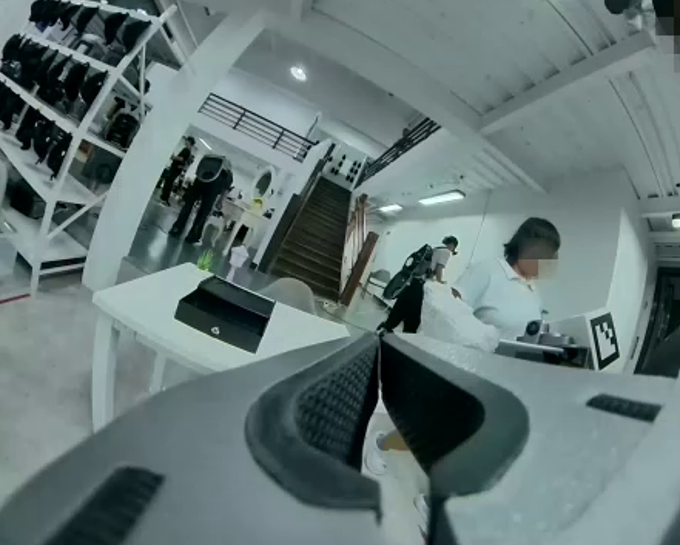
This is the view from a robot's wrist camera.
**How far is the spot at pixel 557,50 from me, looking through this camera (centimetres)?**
68.0 centimetres

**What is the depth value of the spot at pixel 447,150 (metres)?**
2.516 metres

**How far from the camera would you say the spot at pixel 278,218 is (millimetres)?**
3414 millimetres

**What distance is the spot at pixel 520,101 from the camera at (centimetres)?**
119.7 centimetres

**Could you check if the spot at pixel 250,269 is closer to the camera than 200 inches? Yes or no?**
yes

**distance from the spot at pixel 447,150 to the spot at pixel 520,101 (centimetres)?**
133.9 centimetres

